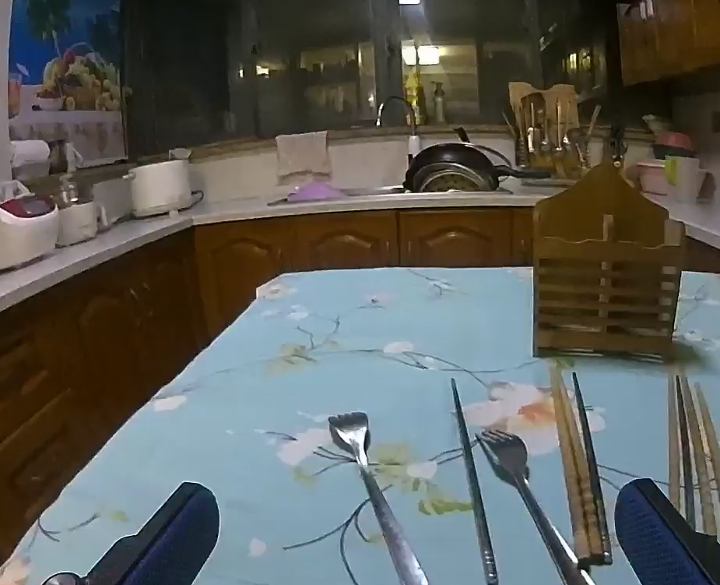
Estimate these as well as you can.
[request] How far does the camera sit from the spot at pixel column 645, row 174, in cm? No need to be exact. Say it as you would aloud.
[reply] One hundred sixty-two centimetres
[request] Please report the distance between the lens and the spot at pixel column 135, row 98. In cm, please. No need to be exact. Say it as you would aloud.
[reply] Two hundred nineteen centimetres
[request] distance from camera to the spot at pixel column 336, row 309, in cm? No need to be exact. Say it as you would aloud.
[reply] Sixty-two centimetres
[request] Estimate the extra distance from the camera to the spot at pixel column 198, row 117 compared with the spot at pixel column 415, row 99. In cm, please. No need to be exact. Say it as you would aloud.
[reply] Thirty-three centimetres
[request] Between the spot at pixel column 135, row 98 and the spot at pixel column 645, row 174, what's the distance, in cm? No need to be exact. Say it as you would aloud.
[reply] Two hundred forty-two centimetres
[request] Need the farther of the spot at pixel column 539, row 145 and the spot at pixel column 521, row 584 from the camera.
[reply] The spot at pixel column 539, row 145
